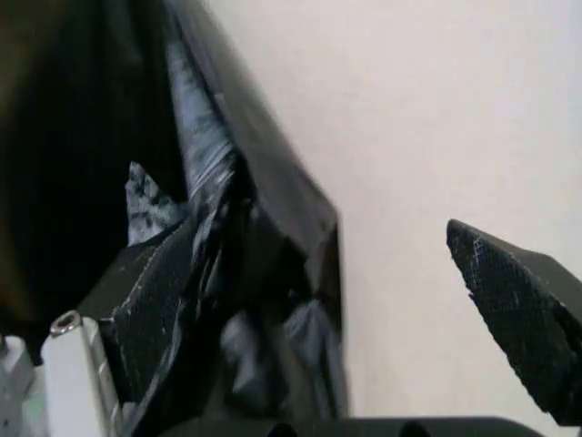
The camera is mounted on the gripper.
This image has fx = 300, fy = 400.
Q1. What is the depth value of the surface at x=56, y=78?
A1. I'd say 22.3 centimeters.

Q2. How far back from the lens is the surface at x=245, y=26?
A2. It's roughly 25.1 centimeters from the lens.

Q3. How far back from the lens is the surface at x=481, y=40?
A3. Somewhere near 24.1 centimeters.

Q4. Can you tell how far the surface at x=90, y=117 is from the camera?
A4. It's 22.7 centimeters away.

Q5. Find the depth of the surface at x=398, y=188.
A5. Estimated at 27.6 centimeters.

Q6. Depth estimate for the surface at x=440, y=187, please.
A6. 27.4 centimeters or so.

Q7. Depth to the surface at x=444, y=71, please.
A7. Looks like 24.9 centimeters.

